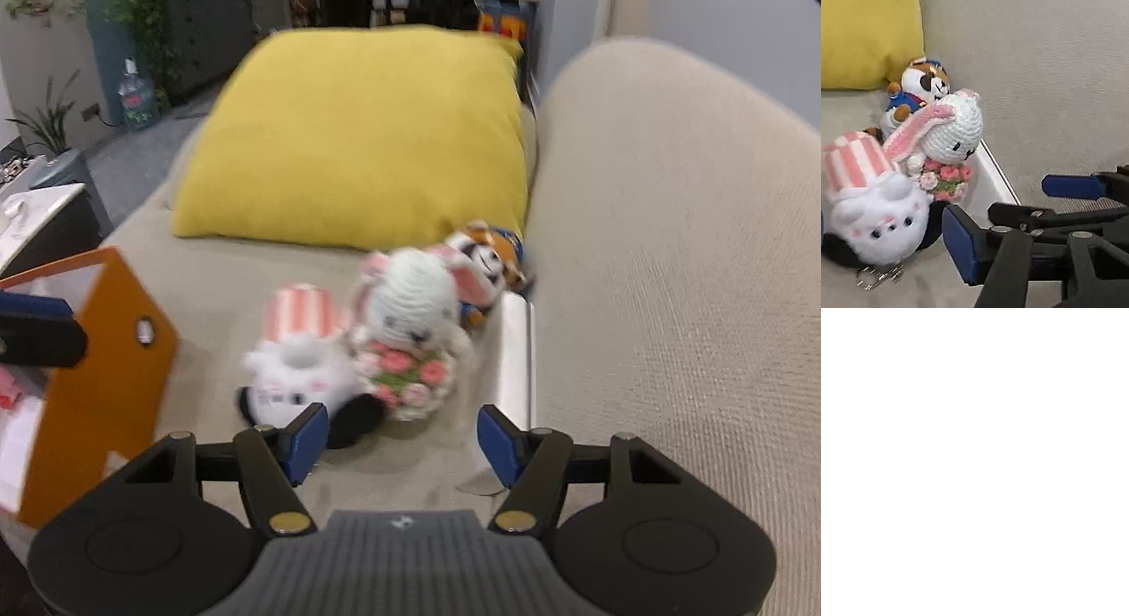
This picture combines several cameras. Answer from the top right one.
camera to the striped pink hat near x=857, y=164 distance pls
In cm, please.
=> About 25.5cm.
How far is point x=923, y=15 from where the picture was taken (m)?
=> I'd say 0.487m.
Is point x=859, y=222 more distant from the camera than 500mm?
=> No
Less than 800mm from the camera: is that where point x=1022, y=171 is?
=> Yes
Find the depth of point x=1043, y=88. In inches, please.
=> It's roughly 15.4in from the lens.
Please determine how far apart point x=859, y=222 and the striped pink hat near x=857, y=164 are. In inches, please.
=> It comes to 1.7in.
